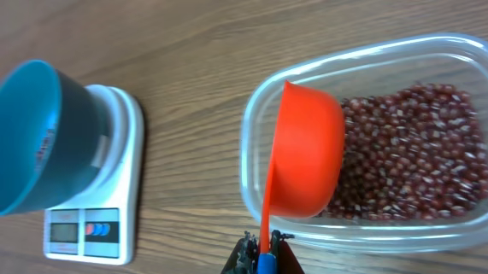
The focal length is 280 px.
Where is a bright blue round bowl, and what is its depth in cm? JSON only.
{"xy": [32, 192], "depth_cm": 25.0}
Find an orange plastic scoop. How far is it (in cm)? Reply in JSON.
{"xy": [308, 137], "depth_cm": 11.8}
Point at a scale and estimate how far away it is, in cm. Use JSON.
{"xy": [90, 223], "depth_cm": 32.8}
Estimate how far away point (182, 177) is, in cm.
30.7
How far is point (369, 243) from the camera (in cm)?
15.2
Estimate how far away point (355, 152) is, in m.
0.207
